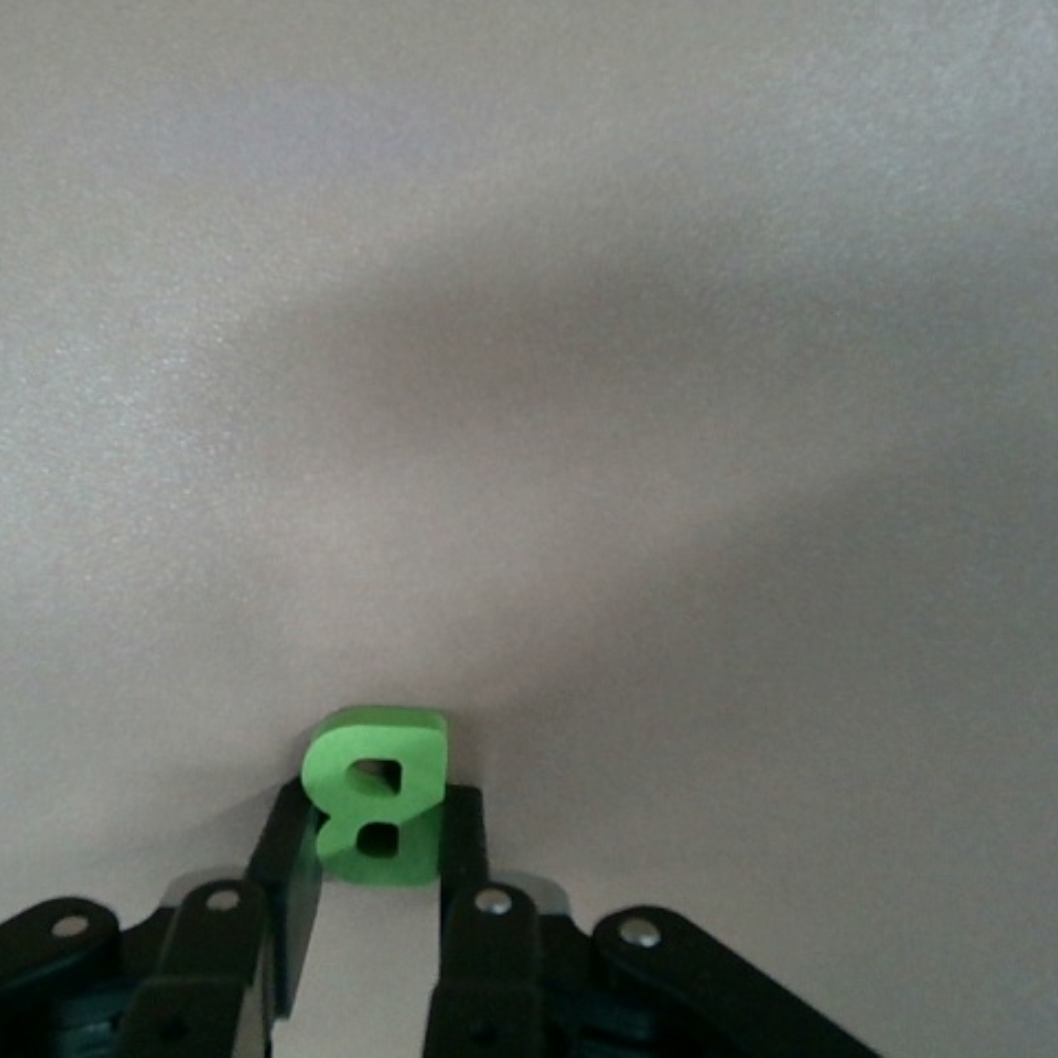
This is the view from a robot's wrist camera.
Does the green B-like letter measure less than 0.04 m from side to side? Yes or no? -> yes
